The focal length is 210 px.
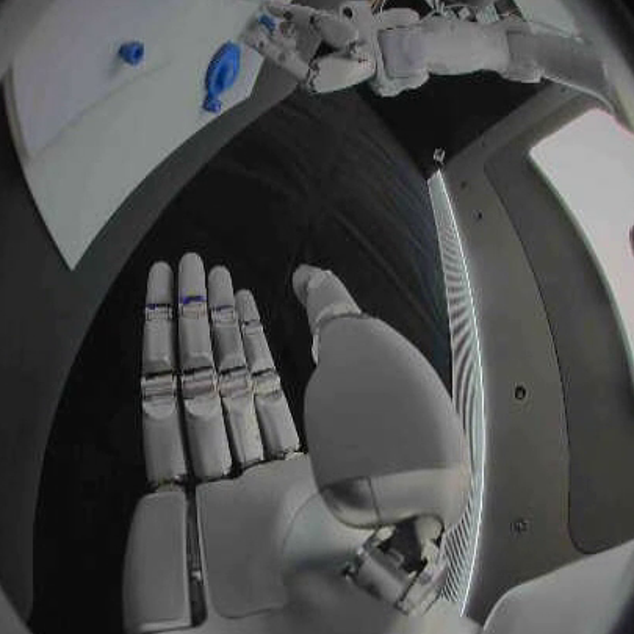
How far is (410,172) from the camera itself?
7.476 ft

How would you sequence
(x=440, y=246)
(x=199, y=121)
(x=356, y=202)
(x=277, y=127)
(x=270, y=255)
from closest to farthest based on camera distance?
(x=199, y=121), (x=270, y=255), (x=277, y=127), (x=356, y=202), (x=440, y=246)

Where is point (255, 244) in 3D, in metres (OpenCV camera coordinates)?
(-0.227, -0.220, 0.757)

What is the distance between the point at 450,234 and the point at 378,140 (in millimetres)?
1164

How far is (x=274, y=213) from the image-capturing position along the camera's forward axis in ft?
2.80

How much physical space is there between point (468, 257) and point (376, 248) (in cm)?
131.2

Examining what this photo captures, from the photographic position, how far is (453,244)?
2.05 meters

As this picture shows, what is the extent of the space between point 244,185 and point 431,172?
3.12 m

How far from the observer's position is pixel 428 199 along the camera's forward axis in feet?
7.97

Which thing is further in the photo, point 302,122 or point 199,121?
point 302,122

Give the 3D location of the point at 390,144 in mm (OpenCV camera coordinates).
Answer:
(890, -1643, 2133)

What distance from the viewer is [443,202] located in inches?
92.79

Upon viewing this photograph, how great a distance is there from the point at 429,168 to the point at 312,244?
2.93 metres

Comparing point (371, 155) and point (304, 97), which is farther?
point (371, 155)

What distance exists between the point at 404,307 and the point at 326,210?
0.69 m

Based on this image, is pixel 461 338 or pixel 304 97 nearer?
pixel 304 97

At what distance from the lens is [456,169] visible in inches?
90.03

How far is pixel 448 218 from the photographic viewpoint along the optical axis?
2.22 m

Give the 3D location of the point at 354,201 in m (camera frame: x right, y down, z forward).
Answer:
(0.243, -0.588, 1.258)

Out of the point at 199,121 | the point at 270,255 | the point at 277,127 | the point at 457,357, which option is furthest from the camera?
the point at 457,357

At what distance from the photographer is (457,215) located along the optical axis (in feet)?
6.87

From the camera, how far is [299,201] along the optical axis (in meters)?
0.96

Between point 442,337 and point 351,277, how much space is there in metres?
1.06
